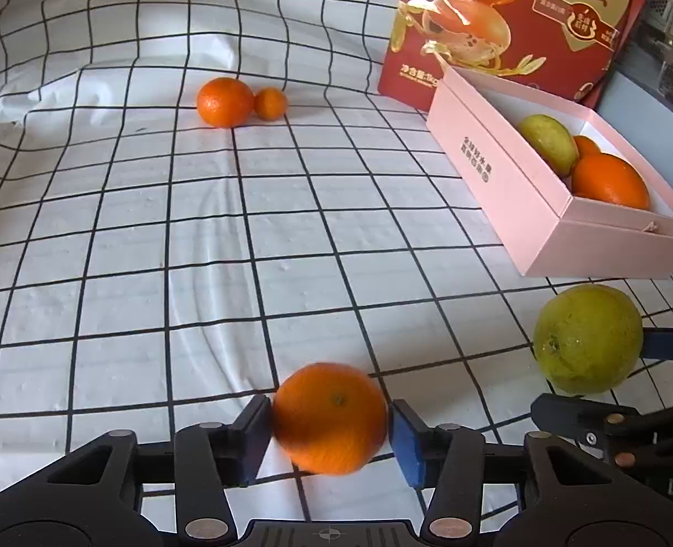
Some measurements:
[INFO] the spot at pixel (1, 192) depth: 0.228 metres.
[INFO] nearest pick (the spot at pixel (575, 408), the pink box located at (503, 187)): The spot at pixel (575, 408).
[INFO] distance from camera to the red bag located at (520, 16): 0.309 metres.
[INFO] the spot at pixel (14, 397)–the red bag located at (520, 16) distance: 0.471 metres.
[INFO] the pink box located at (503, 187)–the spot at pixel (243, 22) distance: 0.268 metres.
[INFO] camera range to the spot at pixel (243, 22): 0.323 metres.
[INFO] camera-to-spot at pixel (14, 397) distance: 0.140 metres.
